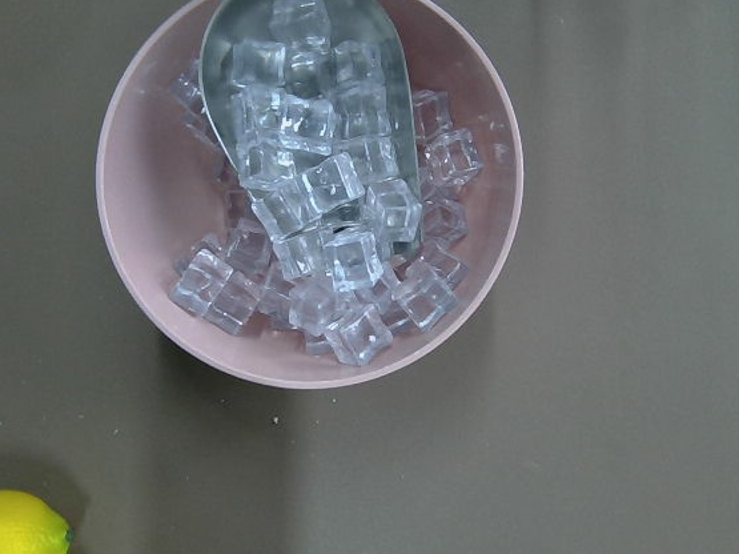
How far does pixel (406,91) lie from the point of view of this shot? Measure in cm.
29.4
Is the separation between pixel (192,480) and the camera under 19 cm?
No
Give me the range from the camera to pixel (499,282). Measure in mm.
380
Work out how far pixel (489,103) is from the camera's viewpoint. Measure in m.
0.302
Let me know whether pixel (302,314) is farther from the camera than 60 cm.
No
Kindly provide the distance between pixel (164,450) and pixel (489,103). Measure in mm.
276
